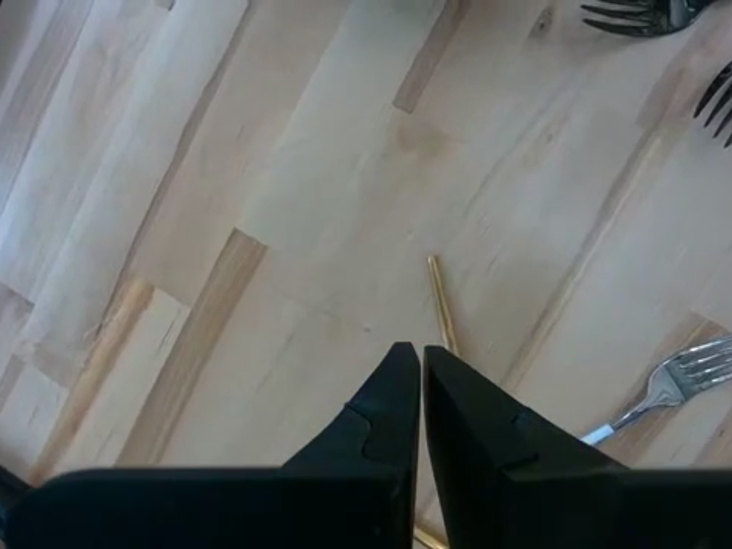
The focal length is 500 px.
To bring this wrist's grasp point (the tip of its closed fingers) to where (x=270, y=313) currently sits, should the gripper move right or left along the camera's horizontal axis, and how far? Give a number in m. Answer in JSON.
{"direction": "left", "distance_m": 0.064}

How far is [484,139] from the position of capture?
0.25m

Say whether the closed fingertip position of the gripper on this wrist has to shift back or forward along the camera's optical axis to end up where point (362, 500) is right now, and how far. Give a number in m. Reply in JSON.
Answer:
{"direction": "back", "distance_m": 0.075}

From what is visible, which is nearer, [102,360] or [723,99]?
[723,99]

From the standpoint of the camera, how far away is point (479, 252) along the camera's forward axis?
9.82 inches

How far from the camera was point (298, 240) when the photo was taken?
26.5 centimetres

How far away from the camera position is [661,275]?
9.27 inches

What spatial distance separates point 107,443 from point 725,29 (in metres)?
0.39

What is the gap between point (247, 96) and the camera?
0.27 metres

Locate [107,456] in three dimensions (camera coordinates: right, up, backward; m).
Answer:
(-0.153, -0.108, -0.292)

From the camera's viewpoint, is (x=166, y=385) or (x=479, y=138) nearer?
(x=479, y=138)

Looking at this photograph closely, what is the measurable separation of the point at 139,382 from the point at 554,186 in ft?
0.82

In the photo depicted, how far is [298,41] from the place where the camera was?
259mm

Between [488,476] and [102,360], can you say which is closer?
[488,476]

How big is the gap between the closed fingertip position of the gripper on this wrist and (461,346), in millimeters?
150

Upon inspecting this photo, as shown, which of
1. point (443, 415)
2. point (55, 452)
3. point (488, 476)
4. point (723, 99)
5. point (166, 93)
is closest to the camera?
point (488, 476)

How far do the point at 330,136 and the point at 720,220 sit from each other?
0.20m

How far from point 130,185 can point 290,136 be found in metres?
0.10

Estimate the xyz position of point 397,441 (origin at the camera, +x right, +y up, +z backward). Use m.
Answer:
(0.004, -0.022, -0.063)

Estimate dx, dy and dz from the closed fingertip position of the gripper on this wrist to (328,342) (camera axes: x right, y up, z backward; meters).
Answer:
(-0.032, -0.016, -0.156)

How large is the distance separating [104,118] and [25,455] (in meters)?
0.21

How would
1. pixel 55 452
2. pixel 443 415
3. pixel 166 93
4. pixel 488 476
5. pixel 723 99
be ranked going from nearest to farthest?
pixel 488 476 → pixel 443 415 → pixel 723 99 → pixel 166 93 → pixel 55 452

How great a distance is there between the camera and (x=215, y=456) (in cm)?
28.0

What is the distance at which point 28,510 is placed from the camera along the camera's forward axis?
0.04 meters

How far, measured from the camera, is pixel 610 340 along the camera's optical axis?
24.1cm

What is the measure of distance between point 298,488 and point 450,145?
23.4 cm

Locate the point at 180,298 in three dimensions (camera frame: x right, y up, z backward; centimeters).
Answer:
(-10.4, -1.3, -27.8)
